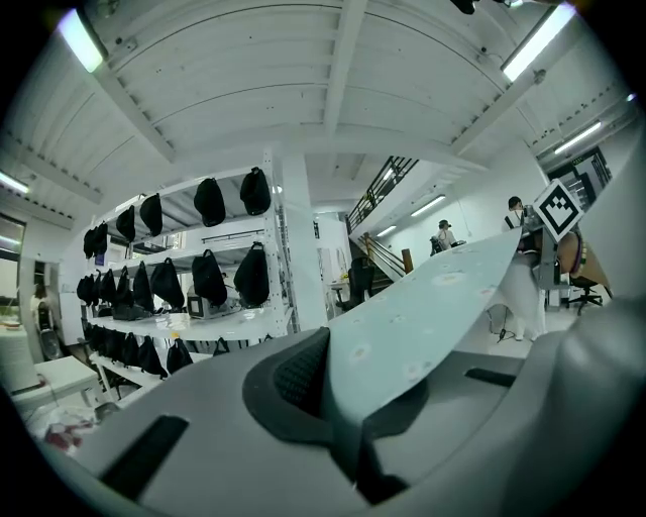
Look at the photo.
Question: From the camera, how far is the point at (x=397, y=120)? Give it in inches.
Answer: Depth: 53.3 inches.

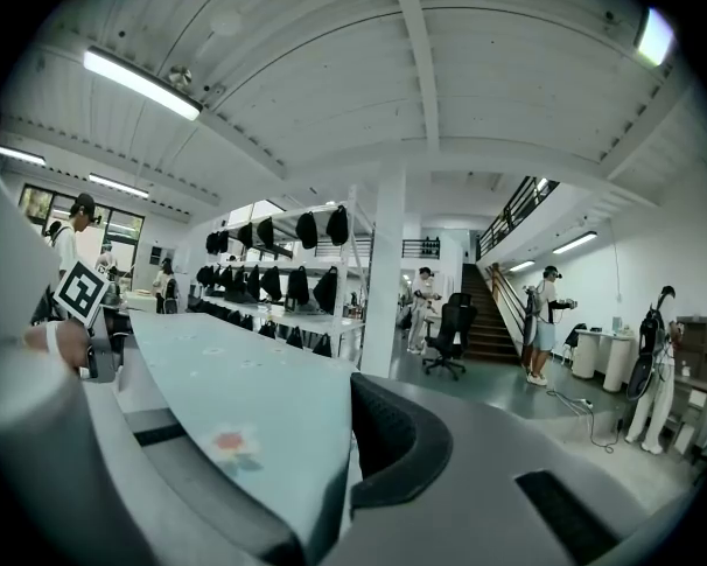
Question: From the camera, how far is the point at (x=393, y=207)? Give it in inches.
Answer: Depth: 59.0 inches.

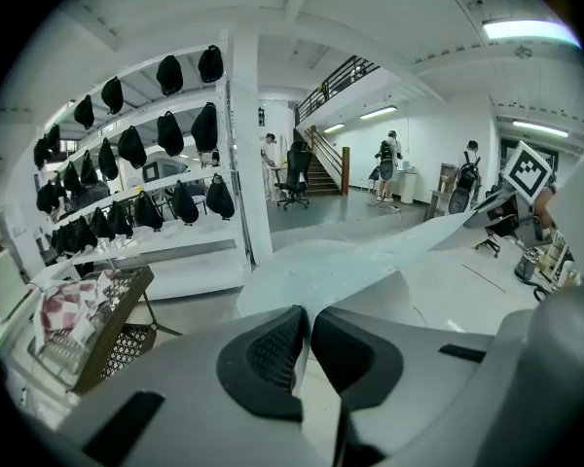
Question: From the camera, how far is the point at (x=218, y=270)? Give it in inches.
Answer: Depth: 49.5 inches.

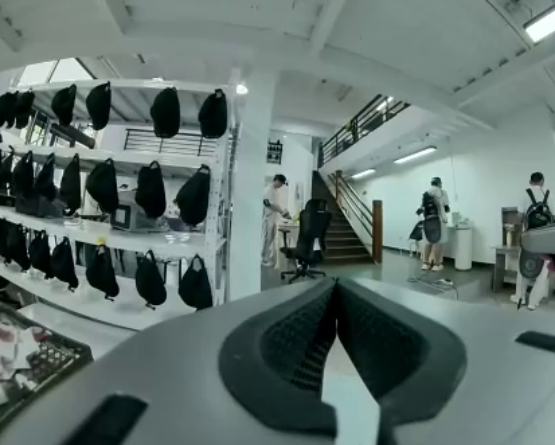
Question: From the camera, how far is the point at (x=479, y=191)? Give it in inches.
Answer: Depth: 92.5 inches.

